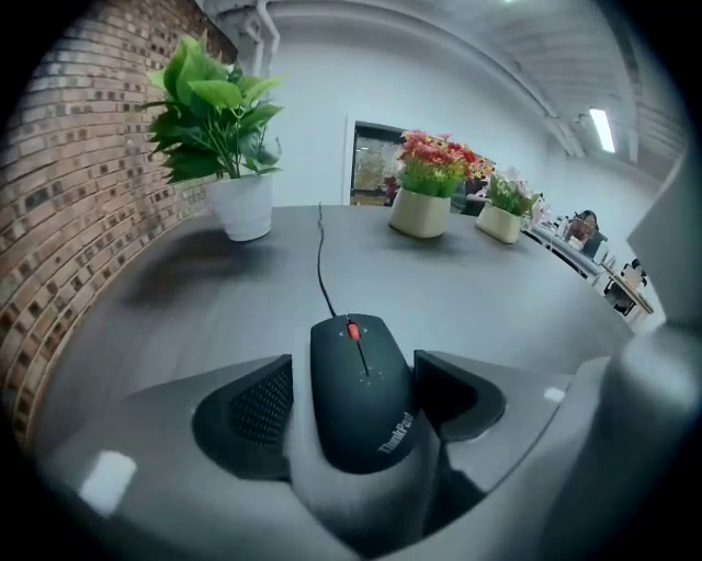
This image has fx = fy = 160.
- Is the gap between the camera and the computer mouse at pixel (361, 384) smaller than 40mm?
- No
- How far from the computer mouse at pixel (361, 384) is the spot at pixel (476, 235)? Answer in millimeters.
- 474mm
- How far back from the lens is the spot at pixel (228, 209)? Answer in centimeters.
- 19.4cm
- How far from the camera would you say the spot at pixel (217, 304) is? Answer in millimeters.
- 139mm
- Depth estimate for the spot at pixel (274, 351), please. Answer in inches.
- 4.5in
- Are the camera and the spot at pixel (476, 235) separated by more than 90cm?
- No
